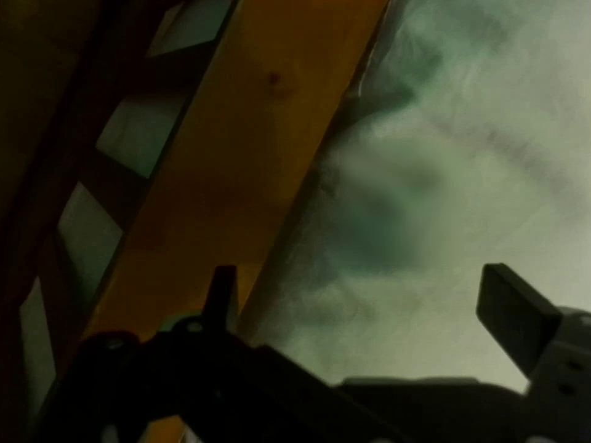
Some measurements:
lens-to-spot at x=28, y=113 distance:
33 inches
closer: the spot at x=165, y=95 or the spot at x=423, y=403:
The spot at x=423, y=403
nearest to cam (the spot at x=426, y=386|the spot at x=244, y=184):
The spot at x=426, y=386
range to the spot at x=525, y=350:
5 inches
